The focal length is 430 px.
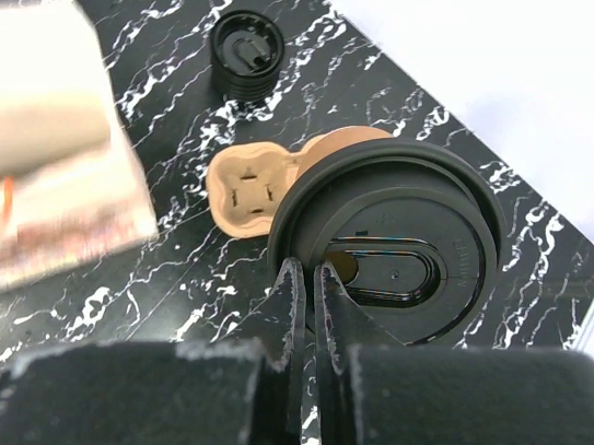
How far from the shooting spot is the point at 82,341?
0.493 metres

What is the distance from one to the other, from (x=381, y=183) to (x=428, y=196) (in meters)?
0.015

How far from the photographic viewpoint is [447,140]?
0.641 metres

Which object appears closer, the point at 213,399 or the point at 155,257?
the point at 213,399

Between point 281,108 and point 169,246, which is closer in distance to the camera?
point 169,246

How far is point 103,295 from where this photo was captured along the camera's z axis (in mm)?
505

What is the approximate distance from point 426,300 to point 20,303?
493mm

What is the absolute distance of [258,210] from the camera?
53.1 centimetres

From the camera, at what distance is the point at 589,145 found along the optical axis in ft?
1.742

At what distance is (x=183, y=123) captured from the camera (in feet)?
1.821

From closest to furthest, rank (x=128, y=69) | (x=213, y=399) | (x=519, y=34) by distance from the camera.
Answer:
(x=213, y=399) < (x=519, y=34) < (x=128, y=69)

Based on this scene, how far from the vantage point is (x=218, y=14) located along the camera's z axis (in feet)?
1.929

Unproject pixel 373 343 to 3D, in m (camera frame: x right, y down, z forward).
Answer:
(0.014, 0.022, 0.078)

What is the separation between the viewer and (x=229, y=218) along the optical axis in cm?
49.4

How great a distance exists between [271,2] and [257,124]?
0.617 feet

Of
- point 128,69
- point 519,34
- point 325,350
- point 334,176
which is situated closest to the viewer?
point 325,350

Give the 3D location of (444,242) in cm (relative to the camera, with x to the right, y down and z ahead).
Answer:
(4.8, 0.6, 13.7)

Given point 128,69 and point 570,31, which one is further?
point 128,69

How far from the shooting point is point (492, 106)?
58.6 cm

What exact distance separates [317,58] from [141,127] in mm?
264

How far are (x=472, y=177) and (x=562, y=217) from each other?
2.128ft

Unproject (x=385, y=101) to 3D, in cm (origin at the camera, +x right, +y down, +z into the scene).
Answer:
(13.2, -18.1, 62.7)

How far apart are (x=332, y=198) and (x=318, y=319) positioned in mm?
50
